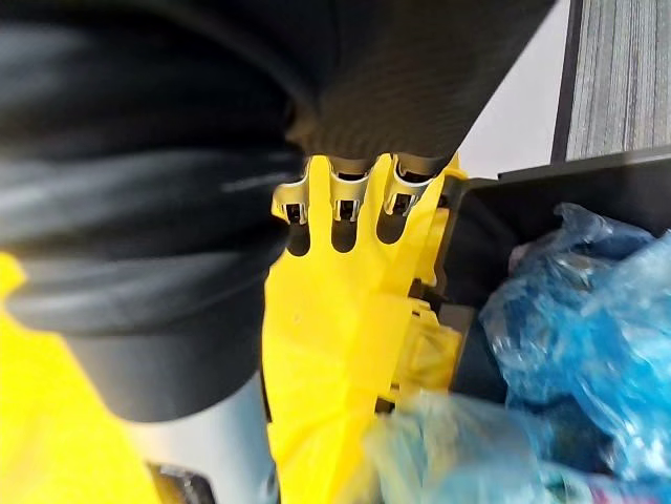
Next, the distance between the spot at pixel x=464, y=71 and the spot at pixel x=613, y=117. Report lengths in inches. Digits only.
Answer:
30.9
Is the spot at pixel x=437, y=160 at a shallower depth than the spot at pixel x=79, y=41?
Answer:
no
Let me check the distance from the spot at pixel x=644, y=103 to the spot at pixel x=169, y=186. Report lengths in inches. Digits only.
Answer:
33.3
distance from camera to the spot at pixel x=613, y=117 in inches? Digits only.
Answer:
23.4
